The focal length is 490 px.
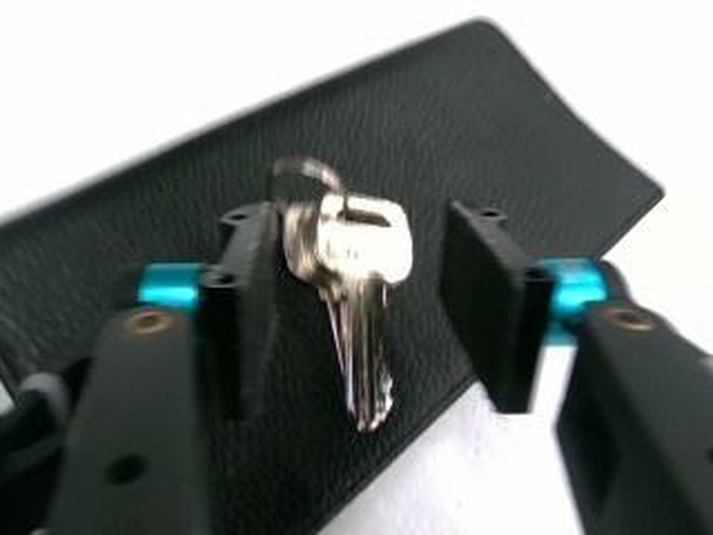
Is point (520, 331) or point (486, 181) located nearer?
point (520, 331)

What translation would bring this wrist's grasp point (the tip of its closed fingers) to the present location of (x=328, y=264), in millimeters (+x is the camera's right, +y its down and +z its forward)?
(-7, -7, 7)

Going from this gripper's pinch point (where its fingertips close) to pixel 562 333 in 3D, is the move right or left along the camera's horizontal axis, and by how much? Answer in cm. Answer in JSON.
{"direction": "right", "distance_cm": 3.5}

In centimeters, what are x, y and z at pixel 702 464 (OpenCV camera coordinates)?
(3.6, 2.1, 5.3)

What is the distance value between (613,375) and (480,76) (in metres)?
0.151

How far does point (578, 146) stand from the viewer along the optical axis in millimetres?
187

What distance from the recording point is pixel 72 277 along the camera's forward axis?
0.339 feet

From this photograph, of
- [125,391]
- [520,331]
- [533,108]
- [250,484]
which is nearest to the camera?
[125,391]

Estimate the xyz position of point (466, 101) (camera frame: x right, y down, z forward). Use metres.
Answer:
(0.040, -0.061, 0.180)

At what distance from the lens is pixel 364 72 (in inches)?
6.70

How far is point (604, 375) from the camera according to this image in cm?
6.8

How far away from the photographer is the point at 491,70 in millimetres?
192

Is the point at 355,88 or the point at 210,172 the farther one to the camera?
the point at 355,88

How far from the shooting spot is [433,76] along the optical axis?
18.0 cm

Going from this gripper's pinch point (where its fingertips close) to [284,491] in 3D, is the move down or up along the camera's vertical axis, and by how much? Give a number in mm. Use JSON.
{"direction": "down", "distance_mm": 46}

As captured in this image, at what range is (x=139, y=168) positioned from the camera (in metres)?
0.132

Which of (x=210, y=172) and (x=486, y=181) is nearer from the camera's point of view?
(x=210, y=172)

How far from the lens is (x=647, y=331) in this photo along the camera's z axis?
7.5 cm

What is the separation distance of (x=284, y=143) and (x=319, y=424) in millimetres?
84

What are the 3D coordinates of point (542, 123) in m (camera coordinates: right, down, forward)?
(0.069, -0.054, 0.187)

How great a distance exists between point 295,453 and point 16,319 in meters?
0.071

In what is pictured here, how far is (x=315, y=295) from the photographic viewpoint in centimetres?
12.4

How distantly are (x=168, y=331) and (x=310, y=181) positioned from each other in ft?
0.261

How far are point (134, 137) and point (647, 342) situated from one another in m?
0.135

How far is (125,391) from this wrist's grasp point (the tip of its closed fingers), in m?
0.062

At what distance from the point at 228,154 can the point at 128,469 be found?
0.102 metres

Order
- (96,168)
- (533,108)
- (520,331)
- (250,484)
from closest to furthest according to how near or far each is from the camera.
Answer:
(520,331)
(250,484)
(96,168)
(533,108)
